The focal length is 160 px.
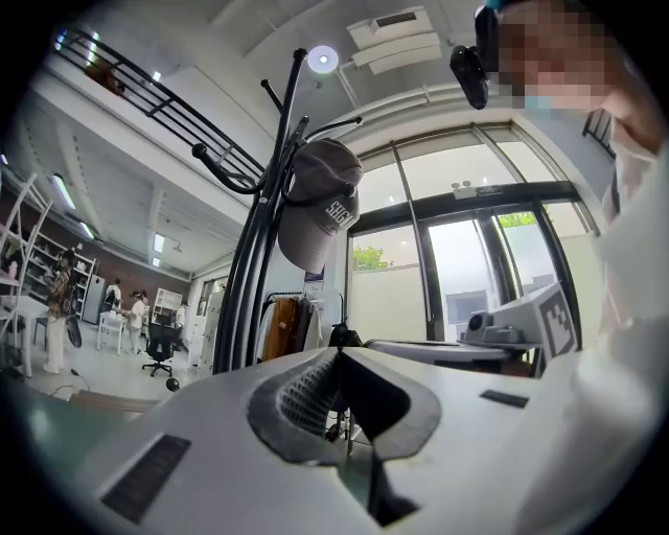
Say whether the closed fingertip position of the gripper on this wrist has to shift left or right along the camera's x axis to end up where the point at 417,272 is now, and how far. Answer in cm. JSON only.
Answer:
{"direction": "right", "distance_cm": 88.4}

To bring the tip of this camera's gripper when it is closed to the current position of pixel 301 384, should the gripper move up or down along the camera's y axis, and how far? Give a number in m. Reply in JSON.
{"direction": "down", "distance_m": 0.022}

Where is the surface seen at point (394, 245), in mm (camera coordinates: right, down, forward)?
(718, -292, 1918)

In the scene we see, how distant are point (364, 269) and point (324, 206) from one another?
1.802 metres

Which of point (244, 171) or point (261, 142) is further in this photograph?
point (261, 142)

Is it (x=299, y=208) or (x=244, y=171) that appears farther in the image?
(x=244, y=171)

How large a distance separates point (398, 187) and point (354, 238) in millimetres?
1083

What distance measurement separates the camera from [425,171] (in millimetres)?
2090

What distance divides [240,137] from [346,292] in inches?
127.49

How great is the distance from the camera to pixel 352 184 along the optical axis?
0.746 feet

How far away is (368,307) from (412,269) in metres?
0.671

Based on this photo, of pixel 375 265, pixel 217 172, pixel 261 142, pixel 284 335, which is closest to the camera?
pixel 217 172

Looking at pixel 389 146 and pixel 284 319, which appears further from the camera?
pixel 389 146

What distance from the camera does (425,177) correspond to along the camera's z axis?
205.5 cm

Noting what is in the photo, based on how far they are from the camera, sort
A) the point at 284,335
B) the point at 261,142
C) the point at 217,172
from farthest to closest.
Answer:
the point at 261,142 > the point at 284,335 > the point at 217,172

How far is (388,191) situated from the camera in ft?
7.516

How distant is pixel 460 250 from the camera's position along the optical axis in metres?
1.479

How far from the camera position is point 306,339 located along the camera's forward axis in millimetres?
1247

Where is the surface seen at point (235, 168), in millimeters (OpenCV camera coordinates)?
(-1573, -1540, 1960)

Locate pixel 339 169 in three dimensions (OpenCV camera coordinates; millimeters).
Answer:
(3, -169, 246)

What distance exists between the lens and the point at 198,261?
3712 millimetres

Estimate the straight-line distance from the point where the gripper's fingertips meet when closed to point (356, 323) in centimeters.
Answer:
179.1

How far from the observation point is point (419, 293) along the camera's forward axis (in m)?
1.565

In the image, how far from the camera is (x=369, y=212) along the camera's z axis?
2.175m

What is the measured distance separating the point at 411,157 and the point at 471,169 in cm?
106.1

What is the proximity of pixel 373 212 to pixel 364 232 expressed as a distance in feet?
1.031

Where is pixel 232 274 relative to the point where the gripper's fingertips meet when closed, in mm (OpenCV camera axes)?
(-142, -46, 71)
